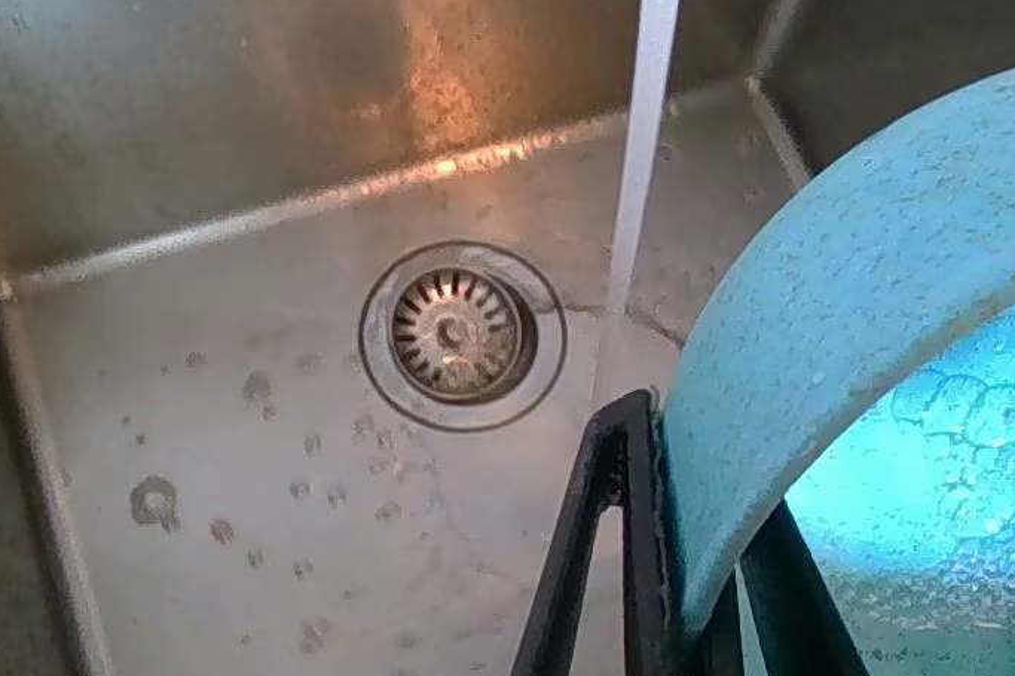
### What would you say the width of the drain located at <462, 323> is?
0.114 m

